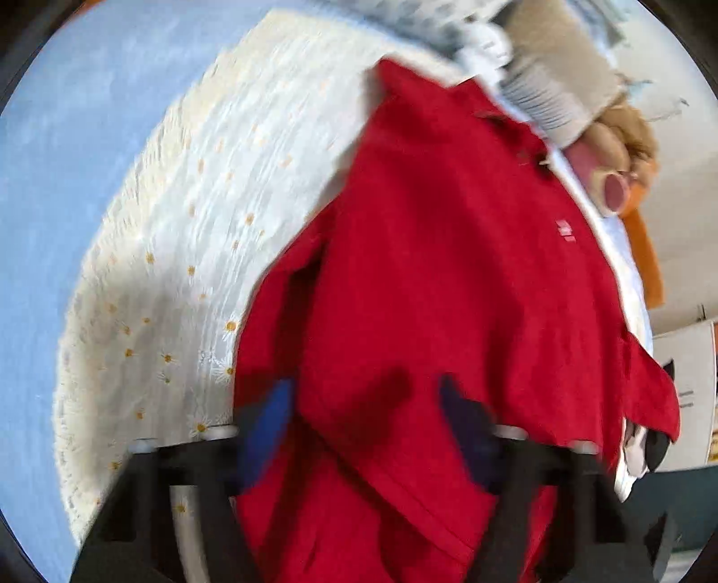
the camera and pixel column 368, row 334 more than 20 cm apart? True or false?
False
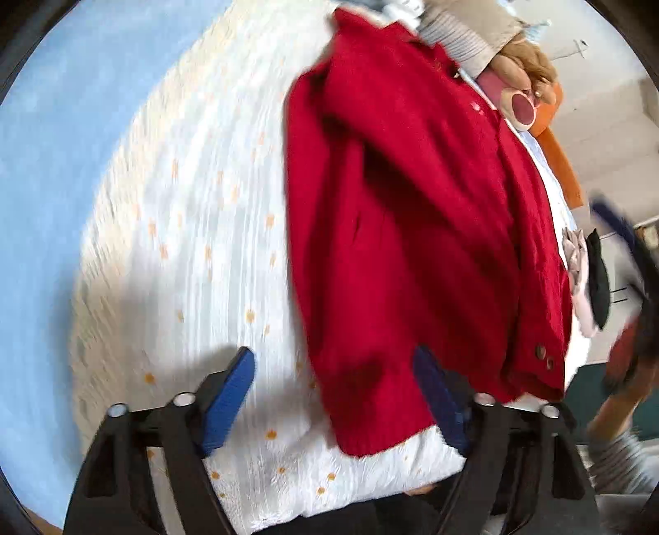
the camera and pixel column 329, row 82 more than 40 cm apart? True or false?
False
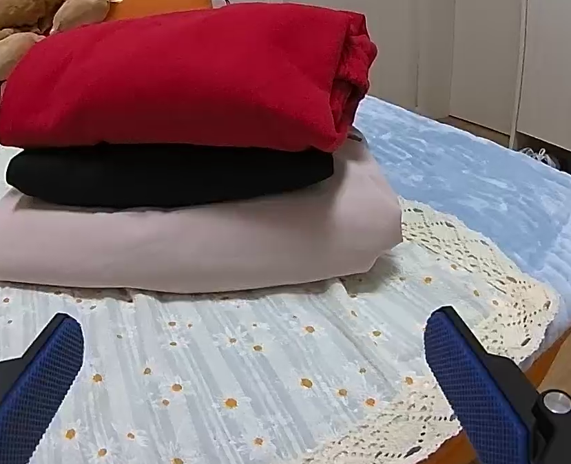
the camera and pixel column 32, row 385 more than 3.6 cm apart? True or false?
True
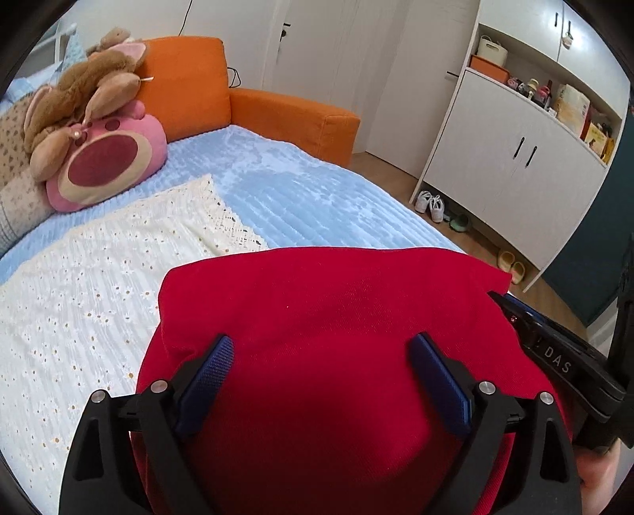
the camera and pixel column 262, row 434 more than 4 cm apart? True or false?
True
